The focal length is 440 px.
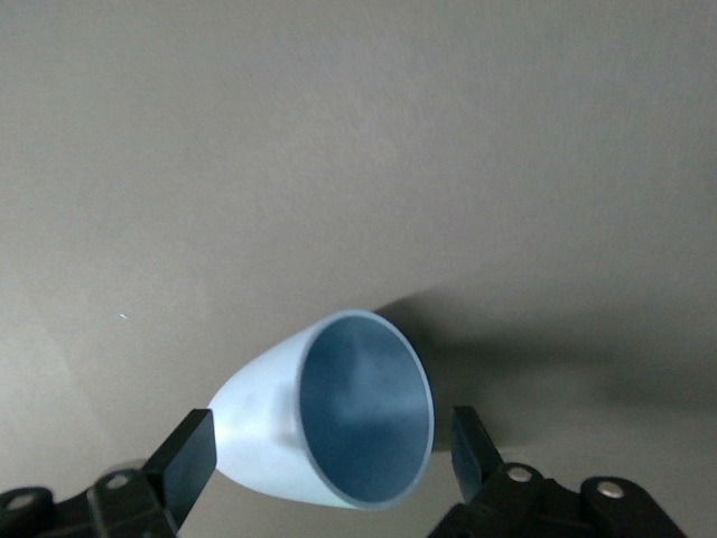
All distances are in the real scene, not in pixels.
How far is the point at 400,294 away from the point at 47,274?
1.127ft

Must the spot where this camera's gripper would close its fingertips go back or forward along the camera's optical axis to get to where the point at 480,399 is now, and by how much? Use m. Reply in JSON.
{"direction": "forward", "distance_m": 0.034}

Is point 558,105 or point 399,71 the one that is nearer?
point 558,105

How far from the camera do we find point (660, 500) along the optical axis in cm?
17.1

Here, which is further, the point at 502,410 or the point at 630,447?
the point at 502,410

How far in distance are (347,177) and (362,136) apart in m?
0.02

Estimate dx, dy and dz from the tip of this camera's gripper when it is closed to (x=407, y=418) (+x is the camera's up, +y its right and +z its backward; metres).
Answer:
(-0.001, 0.030, -0.024)

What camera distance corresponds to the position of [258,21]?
0.20 m

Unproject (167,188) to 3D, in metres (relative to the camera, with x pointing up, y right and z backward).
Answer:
(0.052, -0.120, -0.267)

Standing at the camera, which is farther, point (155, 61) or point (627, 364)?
point (155, 61)

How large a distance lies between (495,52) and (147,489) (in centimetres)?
17.4

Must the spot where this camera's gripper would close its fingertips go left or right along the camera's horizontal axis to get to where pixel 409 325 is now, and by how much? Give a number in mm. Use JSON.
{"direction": "right", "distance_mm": 33}

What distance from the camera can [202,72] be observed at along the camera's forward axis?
0.741 ft

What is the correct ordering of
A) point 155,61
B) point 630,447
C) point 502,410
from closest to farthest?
point 630,447 → point 502,410 → point 155,61

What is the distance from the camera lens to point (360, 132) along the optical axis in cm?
19.1

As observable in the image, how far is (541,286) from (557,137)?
2.21 inches

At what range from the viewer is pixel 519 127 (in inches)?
6.23

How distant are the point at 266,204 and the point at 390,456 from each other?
13.8 centimetres

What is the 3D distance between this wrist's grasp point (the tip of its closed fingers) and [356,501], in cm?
2.5

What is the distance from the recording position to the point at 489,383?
0.19 metres

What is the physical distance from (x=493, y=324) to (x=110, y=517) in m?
0.15

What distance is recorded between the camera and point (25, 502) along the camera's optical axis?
99 millimetres

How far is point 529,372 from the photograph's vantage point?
7.21 inches

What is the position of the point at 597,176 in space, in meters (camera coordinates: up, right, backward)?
(0.034, 0.082, -0.150)

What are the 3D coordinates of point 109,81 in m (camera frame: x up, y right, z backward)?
(0.118, -0.155, -0.264)

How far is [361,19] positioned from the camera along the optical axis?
6.93 inches

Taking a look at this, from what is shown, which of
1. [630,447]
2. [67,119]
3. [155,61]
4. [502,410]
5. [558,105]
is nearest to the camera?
[558,105]
